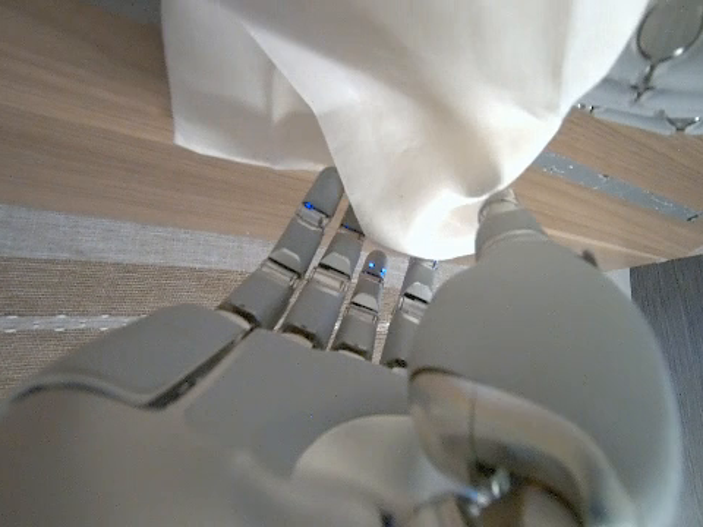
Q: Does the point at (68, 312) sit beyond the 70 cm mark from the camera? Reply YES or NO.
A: NO
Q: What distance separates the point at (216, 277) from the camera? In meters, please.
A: 0.374 m
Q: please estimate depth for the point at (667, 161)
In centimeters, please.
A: 21.9 cm
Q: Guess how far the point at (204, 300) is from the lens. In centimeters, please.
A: 36.5 cm
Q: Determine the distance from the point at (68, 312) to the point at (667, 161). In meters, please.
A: 0.509 m
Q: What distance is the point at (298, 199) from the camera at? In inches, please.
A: 11.7 in
